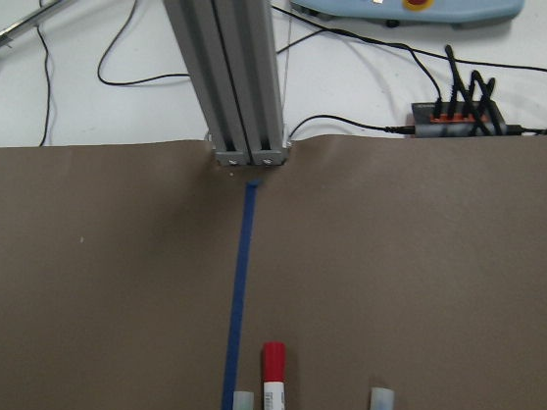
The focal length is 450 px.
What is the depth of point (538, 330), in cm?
33.8
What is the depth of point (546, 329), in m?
0.34
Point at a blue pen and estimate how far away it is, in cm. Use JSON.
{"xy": [382, 397], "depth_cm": 33.4}
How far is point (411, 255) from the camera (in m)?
0.38
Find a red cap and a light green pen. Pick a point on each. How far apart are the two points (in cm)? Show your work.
Red cap: pixel (273, 348), depth ≈ 36.1 cm
Light green pen: pixel (243, 399), depth ≈ 35.3 cm
Offset across the image ≈ 4.5 cm
Depth offset = 36.1 - 35.3 = 0.8 cm
Straight-line distance = √(offset across the image² + depth offset²) = √(4.5² + 0.8²) = 4.6 cm
